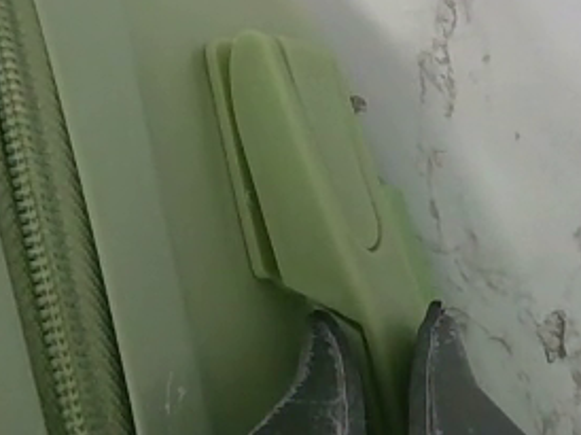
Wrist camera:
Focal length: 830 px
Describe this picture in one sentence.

A gripper's two dark jaws are on either side of a green moulded part on a green zipped case, with a white, dark-marked surface beside it.

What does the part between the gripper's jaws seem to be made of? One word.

Plastic

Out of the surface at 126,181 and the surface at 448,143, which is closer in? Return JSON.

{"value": "surface at 126,181"}

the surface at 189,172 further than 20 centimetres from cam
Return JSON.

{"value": false}

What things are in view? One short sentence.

A green case with a zip and a moulded part, two dark gripper jaws, and a white surface with dark marks.

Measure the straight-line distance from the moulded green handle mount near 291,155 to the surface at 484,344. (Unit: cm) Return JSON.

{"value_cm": 10.3}

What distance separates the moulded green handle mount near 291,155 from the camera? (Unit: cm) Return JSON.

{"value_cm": 12.9}

